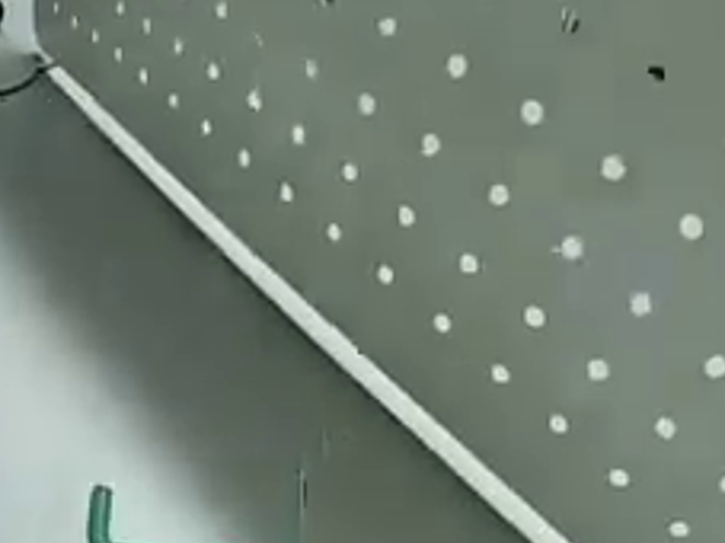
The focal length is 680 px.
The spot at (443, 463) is 0.000 metres above the tabletop.
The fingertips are 0.076 metres off the tabletop.
